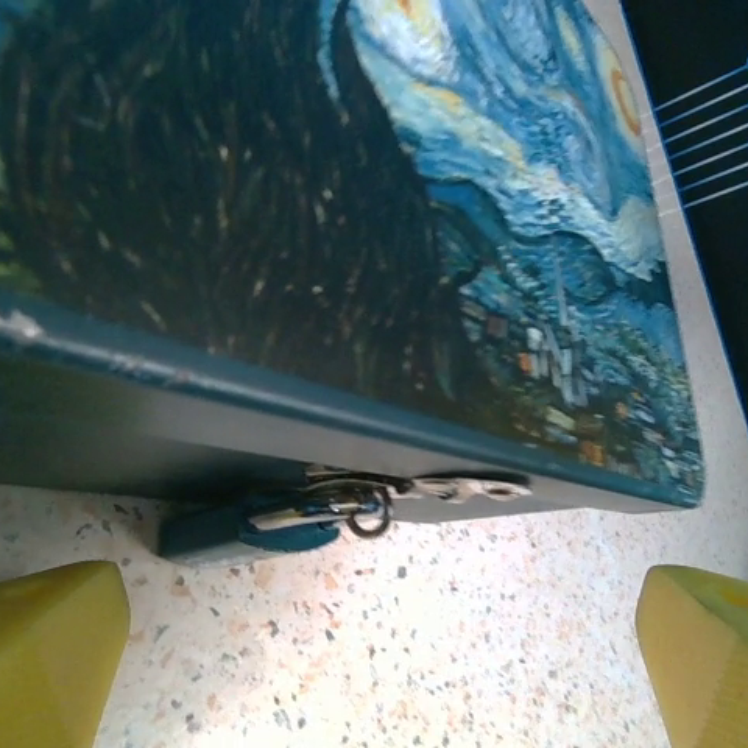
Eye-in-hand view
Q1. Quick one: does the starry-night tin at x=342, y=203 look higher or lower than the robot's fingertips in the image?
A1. higher

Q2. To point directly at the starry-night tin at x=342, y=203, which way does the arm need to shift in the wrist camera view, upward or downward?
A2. up

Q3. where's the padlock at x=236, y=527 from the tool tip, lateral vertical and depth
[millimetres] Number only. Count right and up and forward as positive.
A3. [-24, 4, 11]

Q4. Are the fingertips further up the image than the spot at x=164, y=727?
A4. yes

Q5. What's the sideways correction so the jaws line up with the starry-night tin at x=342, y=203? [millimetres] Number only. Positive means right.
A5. -4

